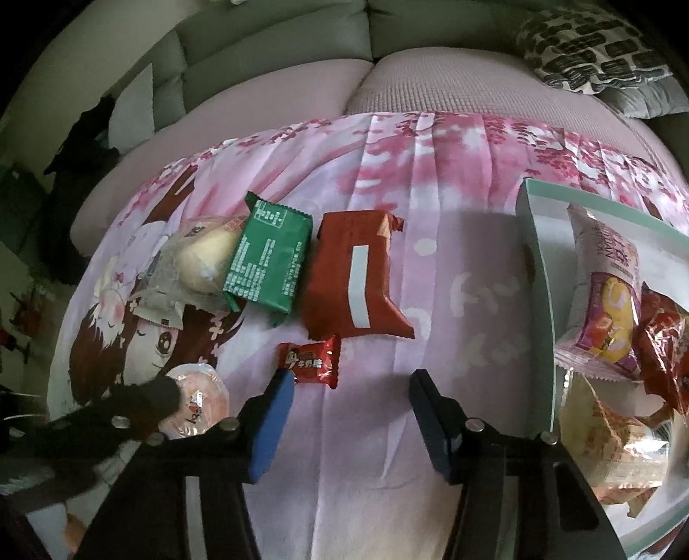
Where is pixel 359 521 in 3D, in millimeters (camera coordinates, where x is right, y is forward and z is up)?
(5, 97, -107)

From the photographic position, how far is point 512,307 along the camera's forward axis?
0.13 metres

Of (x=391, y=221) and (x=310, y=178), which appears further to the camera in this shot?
(x=310, y=178)

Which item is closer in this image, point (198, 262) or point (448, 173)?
point (198, 262)

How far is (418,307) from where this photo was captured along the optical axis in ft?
0.46

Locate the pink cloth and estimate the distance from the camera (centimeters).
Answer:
(431,259), 15.2 centimeters

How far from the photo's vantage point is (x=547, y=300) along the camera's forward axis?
3.82 inches

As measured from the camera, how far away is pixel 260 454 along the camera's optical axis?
0.224ft

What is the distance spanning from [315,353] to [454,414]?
2.93 inches

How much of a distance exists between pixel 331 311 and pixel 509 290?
10.1 centimetres

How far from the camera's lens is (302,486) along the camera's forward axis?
11.1cm

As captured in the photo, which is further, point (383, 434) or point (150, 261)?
point (150, 261)

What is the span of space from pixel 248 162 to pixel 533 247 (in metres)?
0.29

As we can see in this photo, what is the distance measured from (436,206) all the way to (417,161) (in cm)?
5.9

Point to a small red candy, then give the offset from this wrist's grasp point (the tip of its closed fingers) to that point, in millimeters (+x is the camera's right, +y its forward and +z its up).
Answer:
(311,360), offset (-20, 0, 8)

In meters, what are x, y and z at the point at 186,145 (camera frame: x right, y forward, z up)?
(-0.353, 0.417, 0.343)

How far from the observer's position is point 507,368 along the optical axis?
0.376 feet

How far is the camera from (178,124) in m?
0.57

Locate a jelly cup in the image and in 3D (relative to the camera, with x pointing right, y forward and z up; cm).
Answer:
(196, 401), at (-8.7, 12.5, -5.5)

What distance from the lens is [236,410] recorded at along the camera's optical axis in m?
0.14
